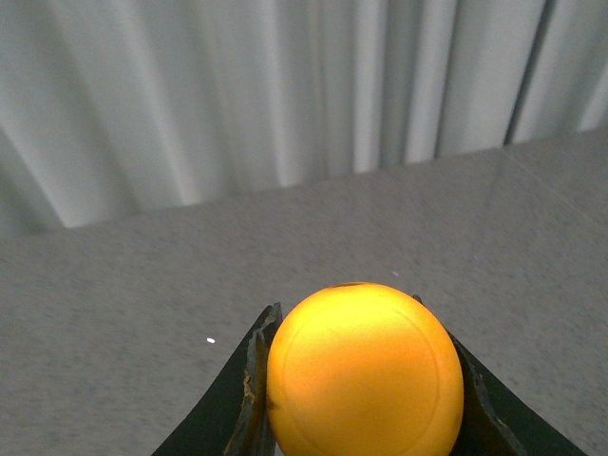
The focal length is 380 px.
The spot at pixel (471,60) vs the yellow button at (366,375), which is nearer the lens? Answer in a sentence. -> The spot at pixel (471,60) and the yellow button at (366,375) differ in depth, and the closer of them is the yellow button at (366,375).
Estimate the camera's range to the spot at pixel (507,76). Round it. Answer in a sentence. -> From the viewpoint of this photo, the spot at pixel (507,76) is 0.52 metres away.
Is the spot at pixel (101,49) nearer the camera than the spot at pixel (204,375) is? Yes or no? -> no
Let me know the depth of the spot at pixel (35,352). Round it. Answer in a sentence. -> Looking through the camera, the spot at pixel (35,352) is about 0.36 metres away.
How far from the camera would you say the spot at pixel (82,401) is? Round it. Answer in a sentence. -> Along the camera's viewing axis, the spot at pixel (82,401) is 0.31 metres out.
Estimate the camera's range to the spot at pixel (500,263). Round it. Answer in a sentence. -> From the lens, the spot at pixel (500,263) is about 0.40 metres away.
